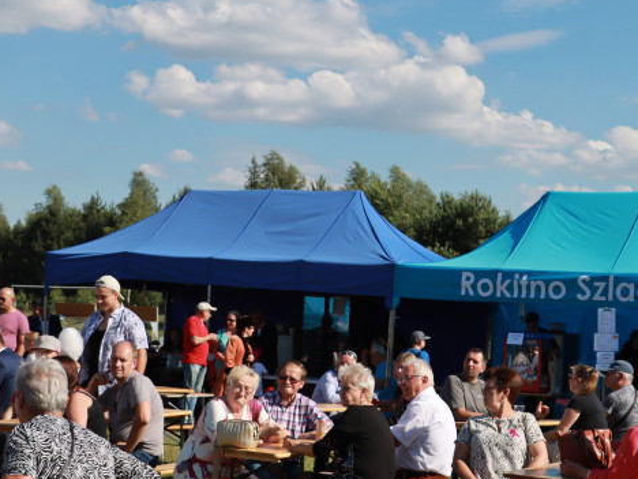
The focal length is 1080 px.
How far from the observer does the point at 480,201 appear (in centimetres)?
3759

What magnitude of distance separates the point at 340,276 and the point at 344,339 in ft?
11.5

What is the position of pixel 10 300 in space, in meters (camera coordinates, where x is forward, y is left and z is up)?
(10.09, 2.83, -0.57)

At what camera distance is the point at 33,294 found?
48697 millimetres

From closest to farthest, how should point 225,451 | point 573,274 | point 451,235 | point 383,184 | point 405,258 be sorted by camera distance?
point 225,451, point 573,274, point 405,258, point 451,235, point 383,184

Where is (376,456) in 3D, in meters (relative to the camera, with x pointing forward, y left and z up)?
(6.10, -0.33, -1.24)

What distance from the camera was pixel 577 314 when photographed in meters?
15.4

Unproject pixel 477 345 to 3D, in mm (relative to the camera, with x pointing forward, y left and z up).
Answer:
(16072, -2399, -1604)

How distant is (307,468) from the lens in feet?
33.9

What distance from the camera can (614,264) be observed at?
472 inches

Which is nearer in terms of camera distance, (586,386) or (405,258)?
(586,386)

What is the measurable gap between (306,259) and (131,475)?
10366mm

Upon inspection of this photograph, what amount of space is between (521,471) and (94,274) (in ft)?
33.4

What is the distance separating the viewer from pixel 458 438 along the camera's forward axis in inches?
247

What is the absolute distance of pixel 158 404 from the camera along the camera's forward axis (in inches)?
275

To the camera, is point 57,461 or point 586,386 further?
point 586,386

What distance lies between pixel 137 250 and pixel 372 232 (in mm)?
3377

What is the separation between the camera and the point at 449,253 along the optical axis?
124 feet

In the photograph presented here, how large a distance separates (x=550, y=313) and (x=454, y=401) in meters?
8.52

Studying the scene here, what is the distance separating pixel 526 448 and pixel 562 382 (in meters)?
7.95

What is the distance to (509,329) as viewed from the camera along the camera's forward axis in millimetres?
15794

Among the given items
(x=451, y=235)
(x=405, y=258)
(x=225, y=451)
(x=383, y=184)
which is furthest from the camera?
(x=383, y=184)

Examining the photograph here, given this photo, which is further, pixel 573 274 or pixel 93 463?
pixel 573 274
